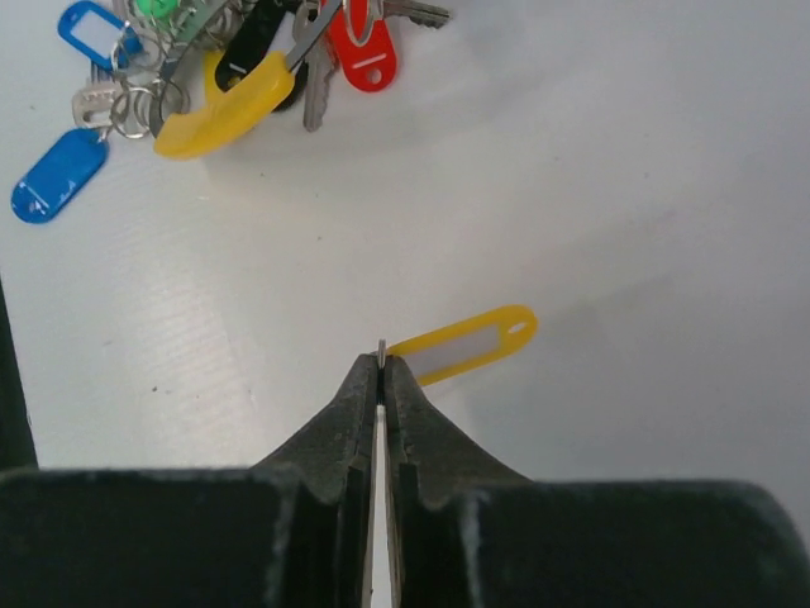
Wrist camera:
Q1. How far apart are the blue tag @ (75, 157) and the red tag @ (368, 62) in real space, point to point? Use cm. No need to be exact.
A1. 13 centimeters

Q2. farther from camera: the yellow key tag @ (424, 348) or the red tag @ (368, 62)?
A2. the red tag

